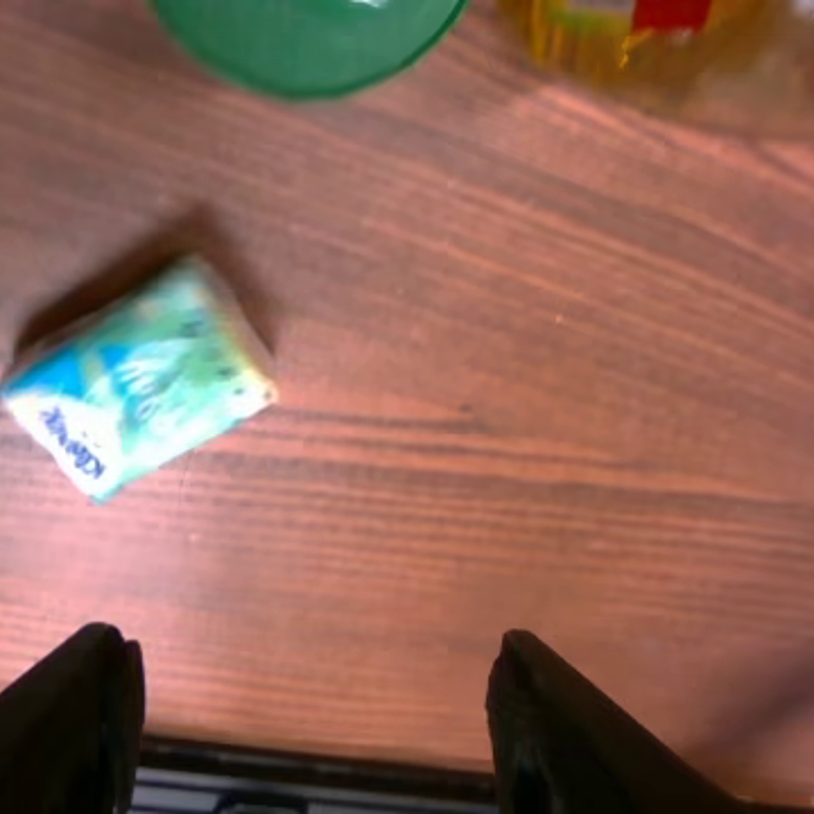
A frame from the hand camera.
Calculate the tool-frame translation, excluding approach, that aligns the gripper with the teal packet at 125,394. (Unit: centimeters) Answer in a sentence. In the tool frame, pointing the fingers straight at the teal packet at 125,394 calls for a shift of 5.4 centimeters to the left and 2.2 centimeters down.
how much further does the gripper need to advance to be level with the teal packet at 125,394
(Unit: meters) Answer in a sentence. The along-axis distance from the fingertips to the teal packet at 125,394 works out to 0.132 meters.
